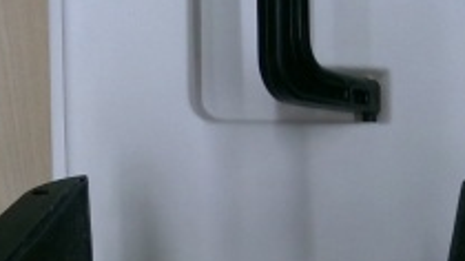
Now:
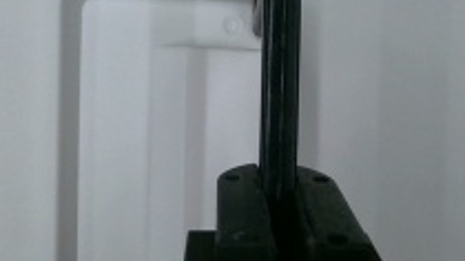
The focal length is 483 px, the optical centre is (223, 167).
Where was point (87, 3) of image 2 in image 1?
out of view
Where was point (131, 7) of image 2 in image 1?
out of view
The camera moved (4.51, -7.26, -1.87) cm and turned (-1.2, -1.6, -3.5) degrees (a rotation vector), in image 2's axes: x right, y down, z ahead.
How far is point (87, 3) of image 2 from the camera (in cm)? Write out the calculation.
Same point in image 1: out of view, so can't triangulate
Estimated depth ≈ 26.7 cm
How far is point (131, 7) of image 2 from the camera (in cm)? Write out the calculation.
Same point in image 1: out of view, so can't triangulate
Estimated depth ≈ 27.0 cm
